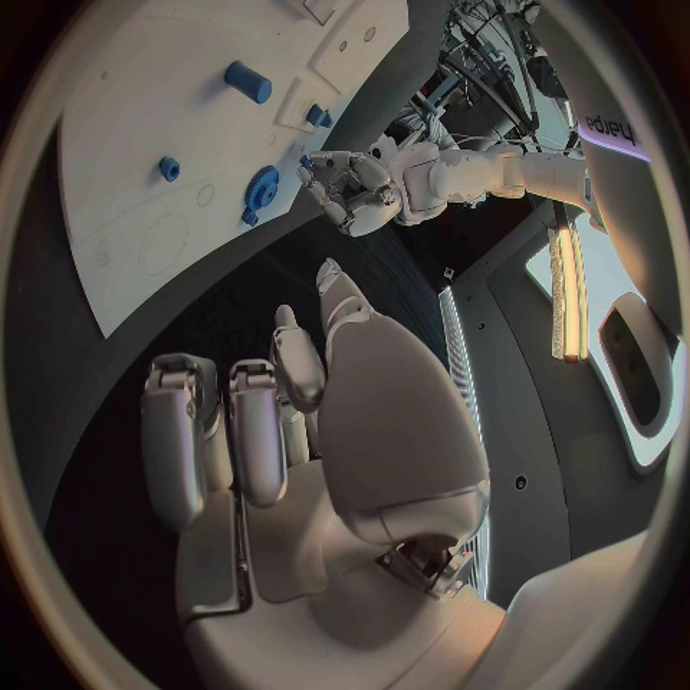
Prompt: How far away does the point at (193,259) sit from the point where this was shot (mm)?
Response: 211 mm.

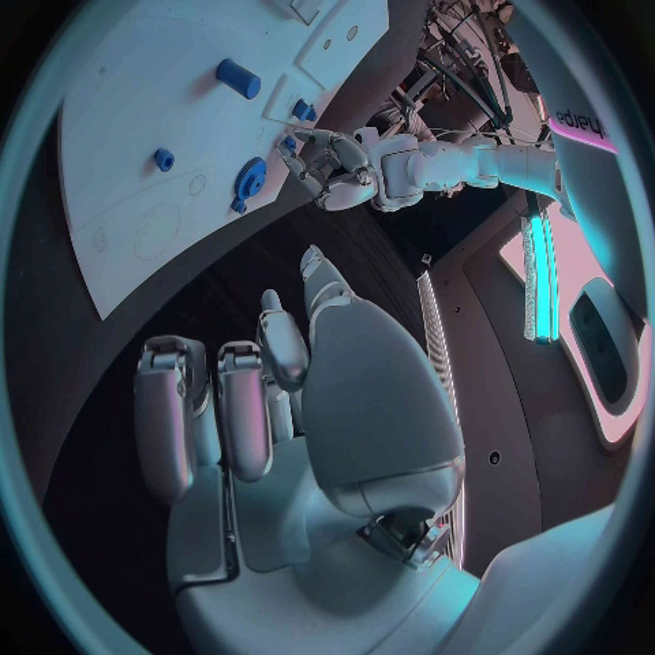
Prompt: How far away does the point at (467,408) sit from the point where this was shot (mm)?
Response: 1359 mm.

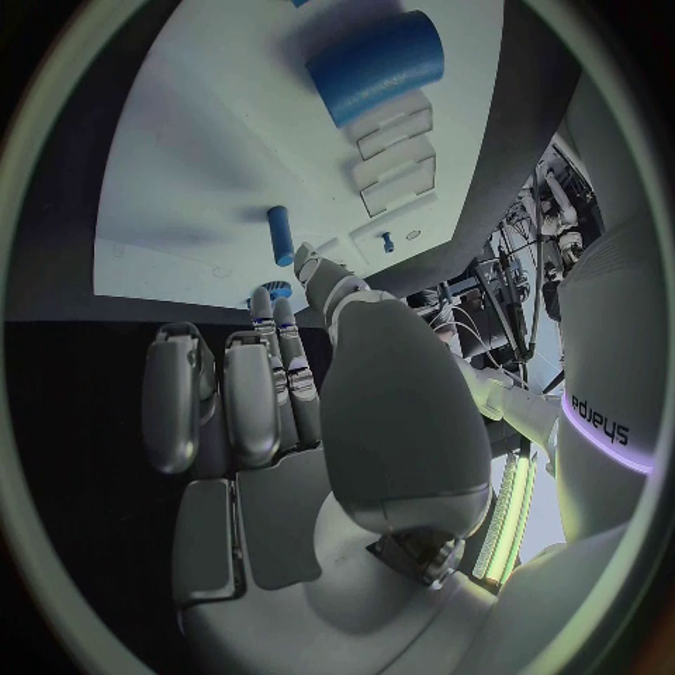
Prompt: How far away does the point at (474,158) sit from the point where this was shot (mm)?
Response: 130 mm.

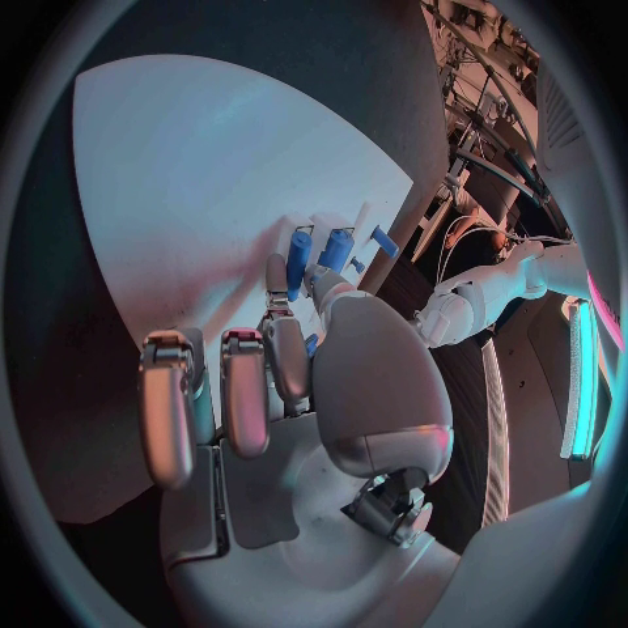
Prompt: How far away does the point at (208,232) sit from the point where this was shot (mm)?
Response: 84 mm.

